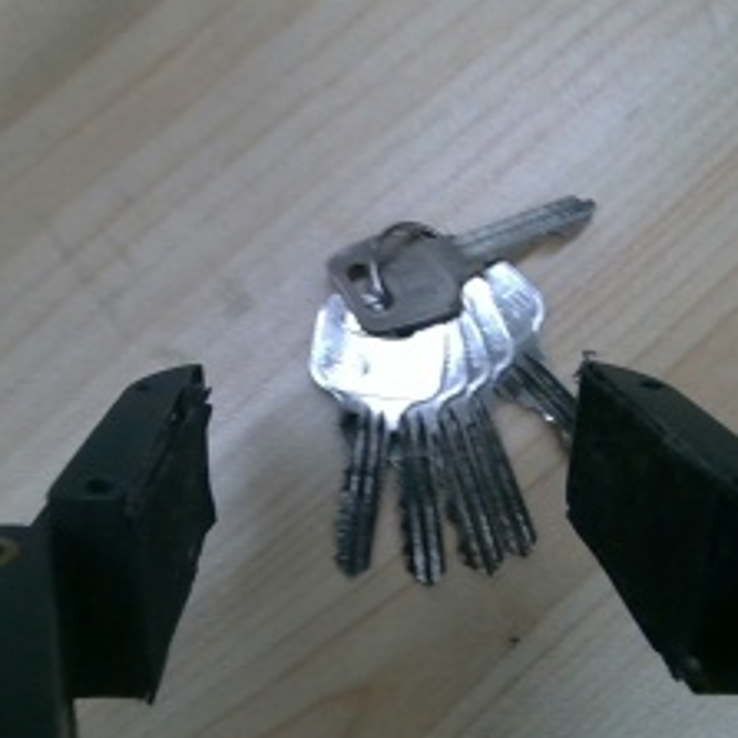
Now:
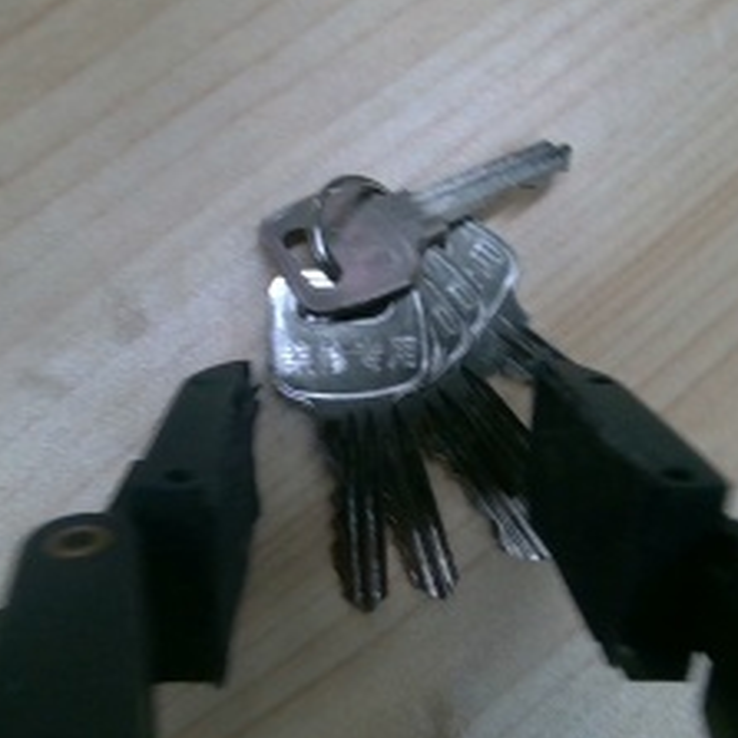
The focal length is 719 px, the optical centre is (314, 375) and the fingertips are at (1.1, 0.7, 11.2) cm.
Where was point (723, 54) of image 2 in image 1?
[728, 36]
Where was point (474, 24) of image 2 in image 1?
[505, 37]
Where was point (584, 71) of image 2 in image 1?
[602, 64]
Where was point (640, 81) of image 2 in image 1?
[654, 67]
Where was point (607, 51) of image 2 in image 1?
[622, 45]
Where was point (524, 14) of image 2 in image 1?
[547, 23]
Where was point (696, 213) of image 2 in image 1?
[713, 175]
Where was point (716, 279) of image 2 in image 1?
[735, 230]
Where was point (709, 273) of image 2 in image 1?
[729, 225]
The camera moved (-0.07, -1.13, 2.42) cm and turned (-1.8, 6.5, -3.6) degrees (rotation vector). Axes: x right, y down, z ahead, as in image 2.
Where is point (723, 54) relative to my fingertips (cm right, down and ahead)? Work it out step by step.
In image 1: (728, 36)
Lens distortion: small
Corrected for the turn = (728, 36) rotated by (1.8, -6.5, 3.6) degrees = (650, 52)
Disparity in x = 650 - 723 = -73 px
Pixels from centre = 650 - 314 = 336 px
Depth = (focal length * move right - pixels from centre * move ahead) / disparity = (719 * (-0.07) - 336 * 2.42) / (-73) = (-50.33 - 813.12) / (-73) = -863.45 / (-73) = 11.8 cm
Right of the camera = (x - centre x) * depth / focal length = (723 - 314) * 11.8 / 719 = 6.7 cm
Down from the camera = (y - centre y) * depth / focal length = (54 - 375) * 11.8 / 719 = -5.3 cm
From the fingertips = (right, down, depth) - fingertips = (6.7, -5.3, 11.8) - (1.1, 0.7, 11.2) = (5.6, -6.0, 0.6) cm
Between the fingers? no
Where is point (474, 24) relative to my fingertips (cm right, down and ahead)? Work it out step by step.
In image 1: (505, 37)
Lens distortion: small
Corrected for the turn = (505, 37) rotated by (1.8, -6.5, 3.6) degrees = (443, 28)
Disparity in x = 443 - 474 = -31 px
Pixels from centre = 443 - 314 = 129 px
Depth = (focal length * move right - pixels from centre * move ahead) / disparity = (719 * (-0.07) - 129 * 2.42) / (-31) = (-50.33 - 312.18) / (-31) = -362.51 / (-31) = 11.7 cm
Right of the camera = (x - centre x) * depth / focal length = (474 - 314) * 11.7 / 719 = 2.6 cm
Down from the camera = (y - centre y) * depth / focal length = (24 - 375) * 11.7 / 719 = -5.7 cm
From the fingertips = (right, down, depth) - fingertips = (2.6, -5.7, 11.7) - (1.1, 0.7, 11.2) = (1.5, -6.4, 0.5) cm
Between the fingers? no
